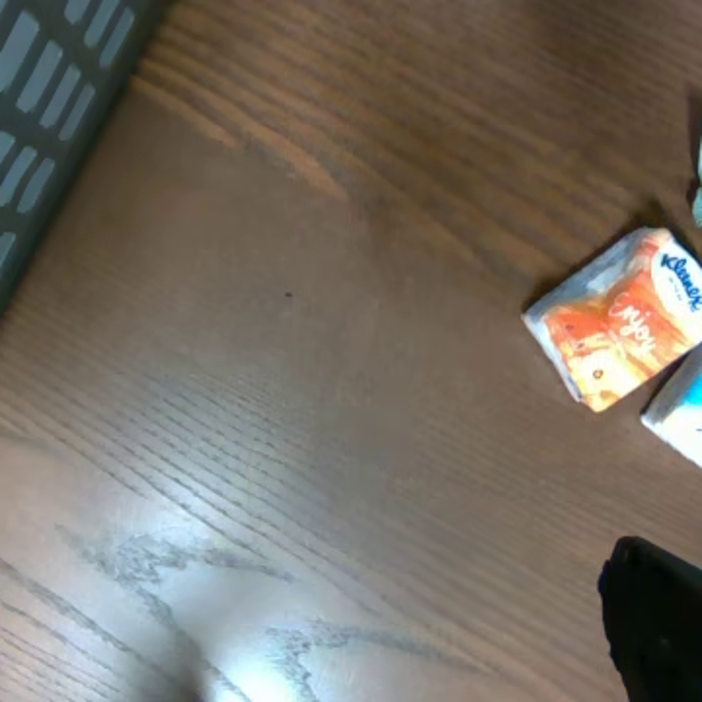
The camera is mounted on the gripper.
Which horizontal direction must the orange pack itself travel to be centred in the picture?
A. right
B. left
B
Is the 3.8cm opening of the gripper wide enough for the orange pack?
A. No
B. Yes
A
